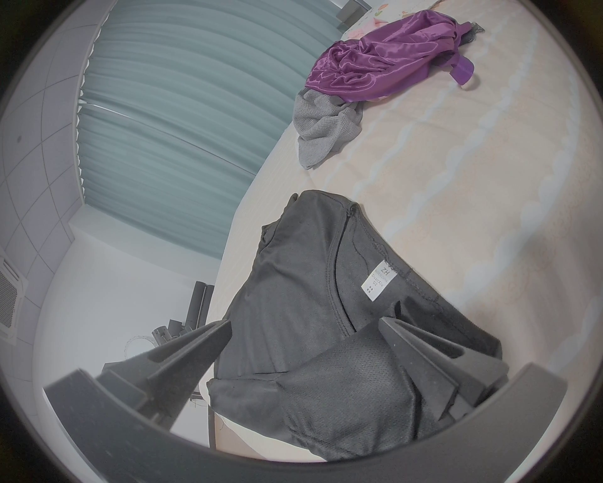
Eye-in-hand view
Looking through the camera, point (253, 99) is about 42.1 inches away.
Point (239, 112) lies at roughly 44.4 inches from the camera.
Looking at point (240, 345) and point (335, 169), what sits nearer the lens is point (335, 169).
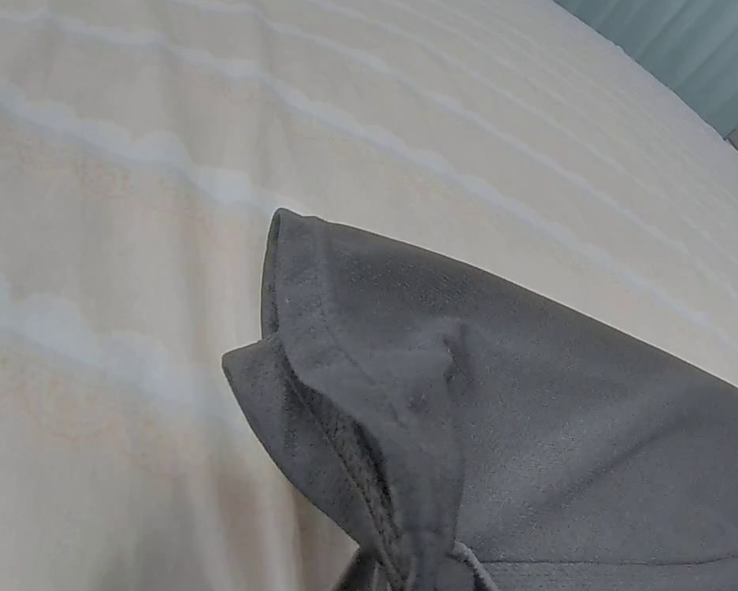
Looking through the camera, point (566, 425) is about 5.4 inches away.
Point (232, 157) lies at roughly 6.4 inches from the camera.
Looking at point (558, 526) and point (722, 44), what sits nearer the lens is point (558, 526).
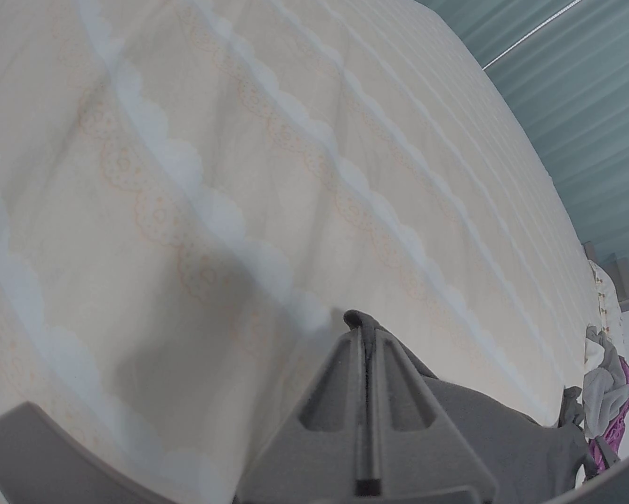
Looking through the camera, point (211, 41) is about 4.5 inches away.
Point (172, 313) lies at roughly 3.3 inches from the camera.
Looking at point (372, 255) and point (175, 247), what sits nearer the lens is point (175, 247).
